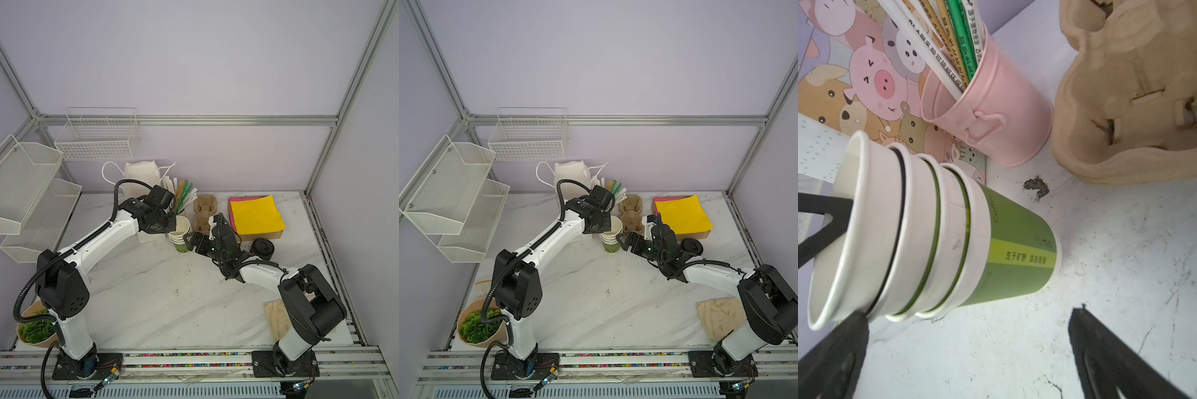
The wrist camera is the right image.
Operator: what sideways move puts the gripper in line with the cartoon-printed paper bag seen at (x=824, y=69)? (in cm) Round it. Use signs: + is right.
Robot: -11
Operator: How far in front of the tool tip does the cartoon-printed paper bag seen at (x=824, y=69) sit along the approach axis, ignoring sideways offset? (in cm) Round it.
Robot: 13
